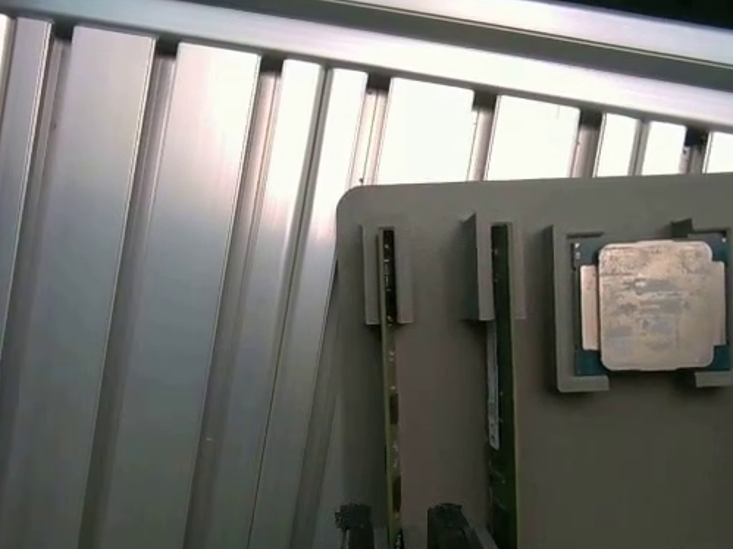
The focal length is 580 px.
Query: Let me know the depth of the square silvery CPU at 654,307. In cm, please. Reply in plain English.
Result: From where the picture was taken, the square silvery CPU at 654,307 is about 19.2 cm away.
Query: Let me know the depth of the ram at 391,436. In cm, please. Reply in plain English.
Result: From where the picture was taken, the ram at 391,436 is about 18.8 cm away.
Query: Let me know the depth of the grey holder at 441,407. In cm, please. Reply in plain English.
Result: From where the picture was taken, the grey holder at 441,407 is about 20.7 cm away.
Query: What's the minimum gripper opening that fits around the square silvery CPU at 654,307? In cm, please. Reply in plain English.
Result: To grasp the square silvery CPU at 654,307, the gripper must open about 4.3 cm.
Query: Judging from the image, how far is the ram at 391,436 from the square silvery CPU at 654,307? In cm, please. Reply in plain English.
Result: The square silvery CPU at 654,307 lies at a distance from the ram at 391,436 of about 9.8 cm.
